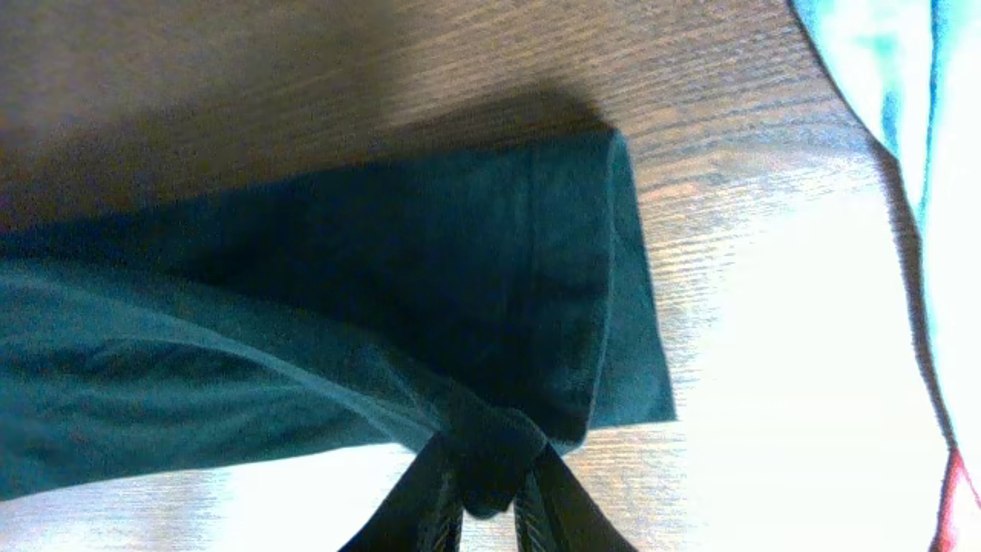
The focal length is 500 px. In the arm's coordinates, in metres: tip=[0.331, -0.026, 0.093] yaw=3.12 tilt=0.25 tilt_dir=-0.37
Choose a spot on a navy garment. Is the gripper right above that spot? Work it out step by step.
Navy garment: pixel (383, 301)
Going straight down, the gripper lands at: (547, 283)
Error right in the picture ≈ -0.067 m
Error up in the picture ≈ -0.015 m
Picture right, in the arm's axes = (cos(yaw), sin(yaw)) = (cos(3.12), sin(3.12)) = (-1.000, 0.022)
Picture up, in the arm's axes = (-sin(yaw), cos(yaw)) = (-0.022, -1.000)
Move = error right × picture right + error up × picture up = -0.067 × (-1.000, 0.022) + (-0.015) × (-0.022, -1.000) = (0.067, 0.014) m
Goal = tip + move = (0.331, -0.026) + (0.067, 0.014) = (0.398, -0.012) m
Distance to move = √(0.067² + 0.014²) = 0.068 m
Lined up (within 0.02 m)? 0.068 ≥ 0.02, so no
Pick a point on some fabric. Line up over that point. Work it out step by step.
Fabric: pixel (897, 45)
Going straight down, the gripper lands at: (547, 283)
Error right in the picture ≈ 0.090 m
Error up in the picture ≈ 0.078 m
Picture right, in the arm's axes = (cos(yaw), sin(yaw)) = (cos(3.12), sin(3.12)) = (-1.000, 0.022)
Picture up, in the arm's axes = (-sin(yaw), cos(yaw)) = (-0.022, -1.000)
Move = error right × picture right + error up × picture up = 0.090 × (-1.000, 0.022) + 0.078 × (-0.022, -1.000) = (-0.092, -0.076) m
Goal = tip + move = (0.331, -0.026) + (-0.092, -0.076) = (0.239, -0.102) m
Distance to move = √((-0.092)² + (-0.076)²) = 0.119 m
Already lined up (within 0.02 m)? 0.119 ≥ 0.02, so no
